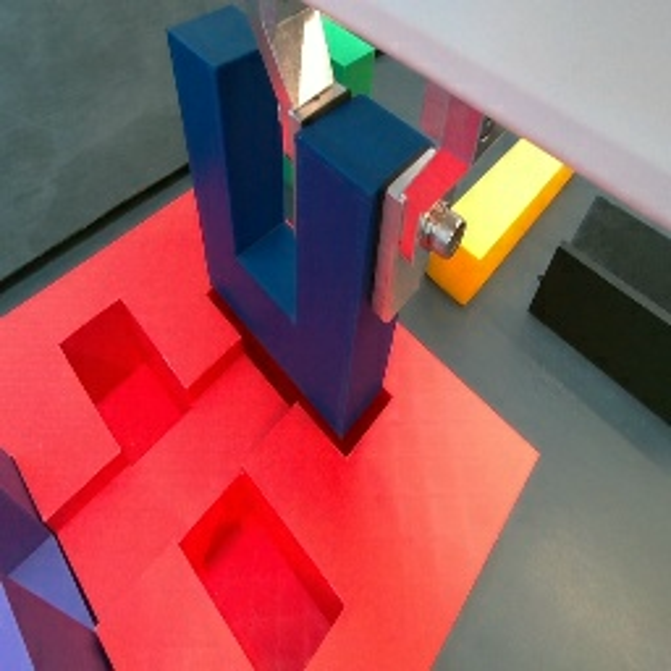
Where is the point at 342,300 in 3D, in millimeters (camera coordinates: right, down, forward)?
(5, -10, 139)

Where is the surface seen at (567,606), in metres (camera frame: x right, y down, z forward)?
(0.121, 0.102, 0.205)

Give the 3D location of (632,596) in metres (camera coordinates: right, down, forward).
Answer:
(0.157, 0.099, 0.209)

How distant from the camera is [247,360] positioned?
21.5cm

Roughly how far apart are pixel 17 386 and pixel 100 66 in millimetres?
217

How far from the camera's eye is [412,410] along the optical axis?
195 millimetres

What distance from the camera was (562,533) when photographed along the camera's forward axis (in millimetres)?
223

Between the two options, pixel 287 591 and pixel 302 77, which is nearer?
pixel 302 77

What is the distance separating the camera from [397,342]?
214 millimetres

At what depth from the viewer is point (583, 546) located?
22.0cm

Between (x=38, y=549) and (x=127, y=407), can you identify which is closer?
(x=38, y=549)

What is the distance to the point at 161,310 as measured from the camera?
217 mm

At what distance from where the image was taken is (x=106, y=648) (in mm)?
144

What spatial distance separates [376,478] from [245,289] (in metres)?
0.089

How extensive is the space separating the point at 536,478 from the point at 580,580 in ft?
0.144

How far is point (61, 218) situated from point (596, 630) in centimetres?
38.9

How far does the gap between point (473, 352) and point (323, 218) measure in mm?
186

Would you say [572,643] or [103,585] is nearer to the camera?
[103,585]

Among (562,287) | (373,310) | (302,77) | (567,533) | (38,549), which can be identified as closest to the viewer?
(302,77)

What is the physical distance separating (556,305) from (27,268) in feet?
1.251

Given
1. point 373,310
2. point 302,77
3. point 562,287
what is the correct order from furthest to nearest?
point 562,287 > point 373,310 > point 302,77

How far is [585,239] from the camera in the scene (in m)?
0.315

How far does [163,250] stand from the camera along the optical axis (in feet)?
0.781
